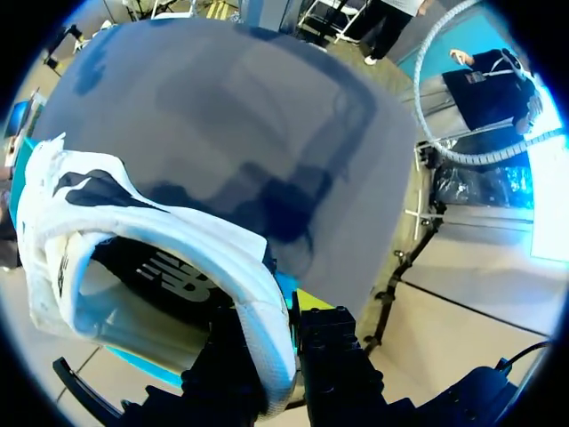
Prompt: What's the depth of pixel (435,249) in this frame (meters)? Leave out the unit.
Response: 1.226

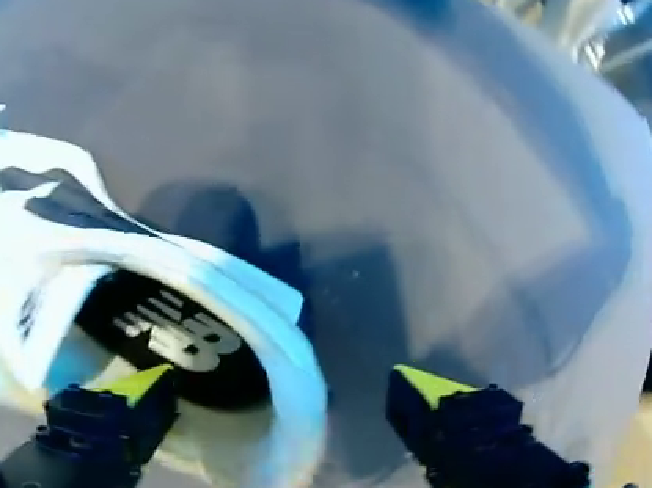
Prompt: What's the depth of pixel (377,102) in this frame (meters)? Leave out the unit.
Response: 0.209

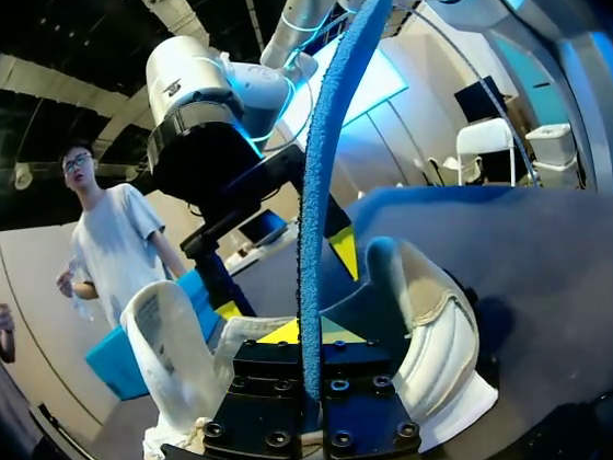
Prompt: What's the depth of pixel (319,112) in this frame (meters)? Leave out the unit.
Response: 0.061

